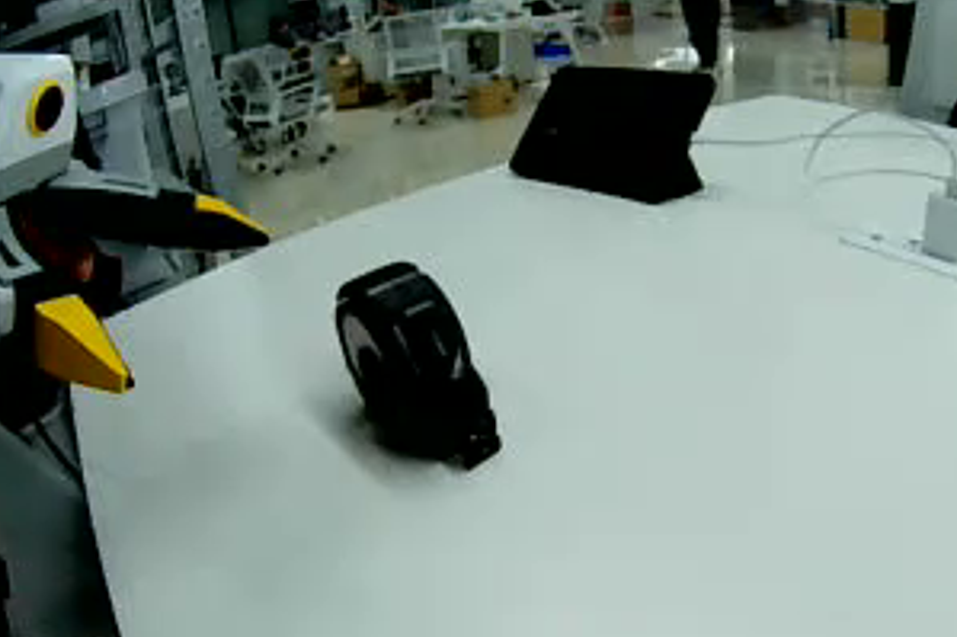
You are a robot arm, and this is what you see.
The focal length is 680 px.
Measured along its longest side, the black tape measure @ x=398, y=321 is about 10.2 cm.
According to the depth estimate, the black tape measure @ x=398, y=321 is 32.0 cm from the camera.
